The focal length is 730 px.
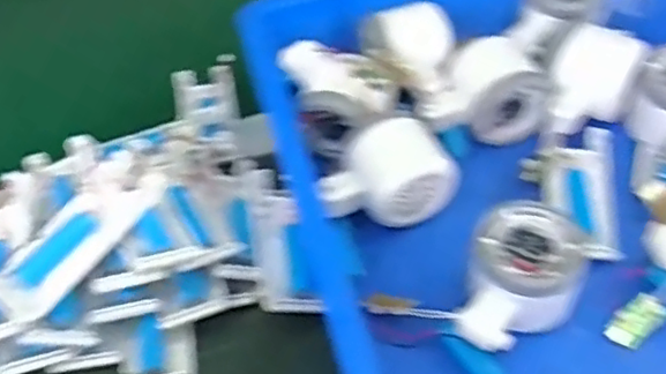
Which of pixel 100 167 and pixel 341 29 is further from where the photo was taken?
pixel 341 29

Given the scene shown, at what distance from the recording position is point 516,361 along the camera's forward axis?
1.310ft

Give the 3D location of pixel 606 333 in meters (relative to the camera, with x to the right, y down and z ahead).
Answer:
(0.154, 0.082, 0.410)

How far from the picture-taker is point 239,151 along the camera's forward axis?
20.30 inches

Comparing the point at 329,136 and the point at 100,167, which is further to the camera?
the point at 329,136

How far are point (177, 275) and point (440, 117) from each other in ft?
0.66

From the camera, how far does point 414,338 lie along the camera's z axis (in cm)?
41.3

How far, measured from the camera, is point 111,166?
422 mm

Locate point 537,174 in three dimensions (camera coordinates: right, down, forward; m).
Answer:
(0.134, -0.008, 0.476)

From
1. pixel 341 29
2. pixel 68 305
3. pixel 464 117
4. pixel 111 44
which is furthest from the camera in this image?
pixel 111 44

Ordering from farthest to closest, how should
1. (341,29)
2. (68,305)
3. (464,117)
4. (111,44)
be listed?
(111,44) > (341,29) > (464,117) > (68,305)

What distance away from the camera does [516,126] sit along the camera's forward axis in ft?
1.64

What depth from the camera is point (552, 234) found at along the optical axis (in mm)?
400

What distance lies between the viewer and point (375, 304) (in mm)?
418

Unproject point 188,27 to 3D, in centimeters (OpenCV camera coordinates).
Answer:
(-16.4, -18.1, 82.1)

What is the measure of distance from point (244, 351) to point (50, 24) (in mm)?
455

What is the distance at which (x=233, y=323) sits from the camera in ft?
1.43

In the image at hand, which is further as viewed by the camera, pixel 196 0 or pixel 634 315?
pixel 196 0

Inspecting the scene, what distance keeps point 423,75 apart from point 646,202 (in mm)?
167

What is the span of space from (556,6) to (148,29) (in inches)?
17.93

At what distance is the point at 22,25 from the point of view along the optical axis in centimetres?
70.0

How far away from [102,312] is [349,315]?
0.15 metres

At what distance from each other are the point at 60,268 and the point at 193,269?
7.3 cm
